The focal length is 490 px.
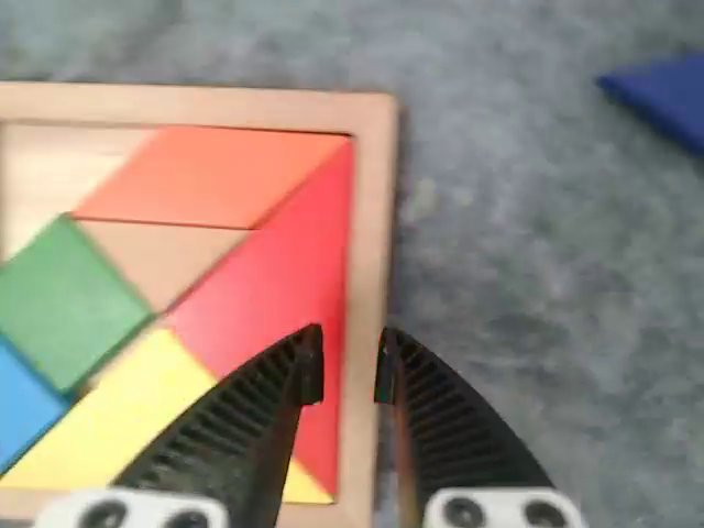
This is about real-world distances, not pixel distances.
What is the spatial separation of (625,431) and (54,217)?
17.4cm

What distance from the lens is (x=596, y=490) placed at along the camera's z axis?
0.144 metres

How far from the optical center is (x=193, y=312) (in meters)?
0.136

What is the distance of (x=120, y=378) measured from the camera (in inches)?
5.51

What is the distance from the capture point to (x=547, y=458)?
0.144 m

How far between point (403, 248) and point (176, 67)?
82mm

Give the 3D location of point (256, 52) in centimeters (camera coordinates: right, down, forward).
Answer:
(-3.0, -6.0, 14.0)

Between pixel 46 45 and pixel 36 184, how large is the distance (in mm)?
40

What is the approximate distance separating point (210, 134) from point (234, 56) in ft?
0.083

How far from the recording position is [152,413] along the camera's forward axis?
0.141 m

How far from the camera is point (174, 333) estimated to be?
138mm

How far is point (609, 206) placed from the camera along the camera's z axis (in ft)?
0.454

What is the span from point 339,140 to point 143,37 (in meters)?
0.064

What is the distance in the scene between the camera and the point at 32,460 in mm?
144

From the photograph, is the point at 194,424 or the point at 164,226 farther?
the point at 164,226

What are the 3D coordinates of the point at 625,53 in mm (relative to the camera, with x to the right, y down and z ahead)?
(72, -58, 136)

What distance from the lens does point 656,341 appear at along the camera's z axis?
0.141 metres

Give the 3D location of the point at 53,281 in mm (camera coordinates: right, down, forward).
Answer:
(-84, 5, 136)

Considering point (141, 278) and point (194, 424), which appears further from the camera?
point (141, 278)

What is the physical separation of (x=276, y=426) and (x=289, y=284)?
0.048 meters

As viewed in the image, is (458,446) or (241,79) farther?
(241,79)
